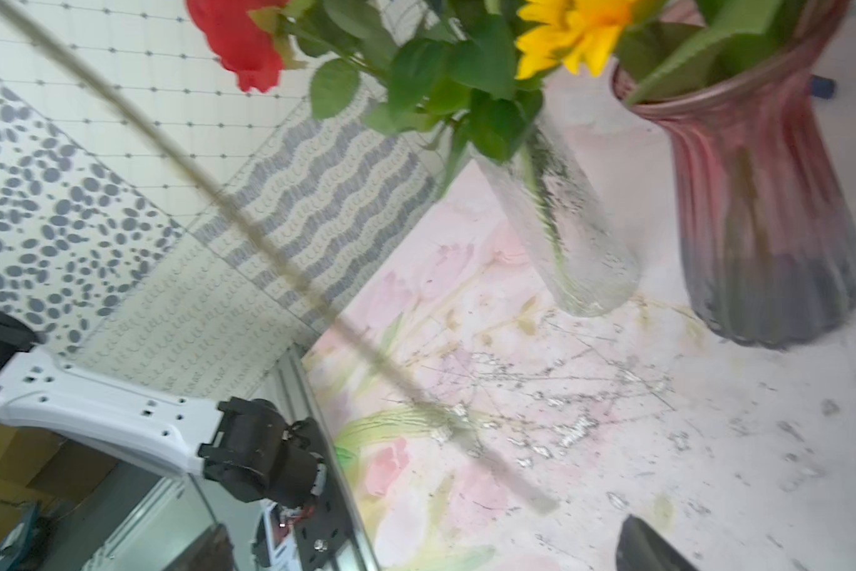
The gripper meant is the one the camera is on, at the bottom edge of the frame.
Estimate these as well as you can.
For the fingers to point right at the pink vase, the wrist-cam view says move up.
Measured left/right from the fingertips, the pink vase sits 0.204 m right.
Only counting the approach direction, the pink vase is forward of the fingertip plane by 0.176 m.
